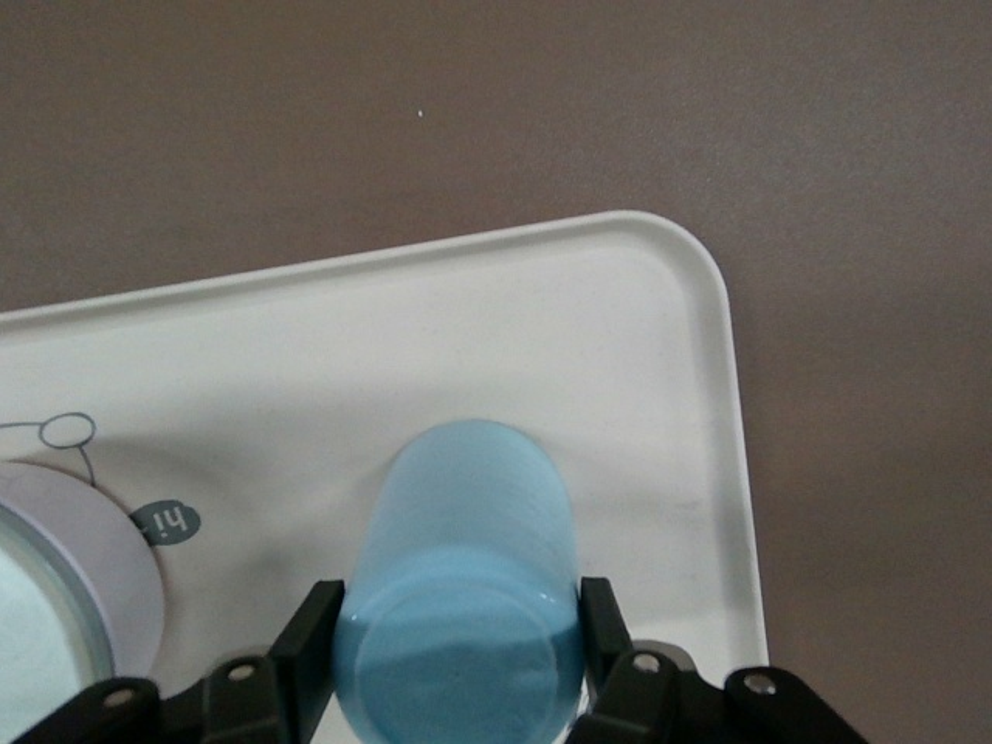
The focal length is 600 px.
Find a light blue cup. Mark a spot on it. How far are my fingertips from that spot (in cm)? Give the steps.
Where the fingertips would meet: pixel (463, 605), depth: about 16.4 cm
Light blue cup: pixel (459, 636), depth: about 12.5 cm
Forward = object depth - fingertip depth = 12.5 - 16.4 = -3.9 cm
Right of the fingertips: about 0.2 cm
Down from the fingertips: about -0.9 cm
Straight-line distance = sqrt(forward^2 + right^2 + down^2) = sqrt((-3.9)^2 + 0.2^2 + (-0.9)^2) = 4.0 cm
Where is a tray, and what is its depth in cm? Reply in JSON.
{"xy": [253, 402], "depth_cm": 20.1}
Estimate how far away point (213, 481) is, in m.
0.204
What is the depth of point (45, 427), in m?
0.200
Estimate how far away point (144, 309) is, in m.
0.198
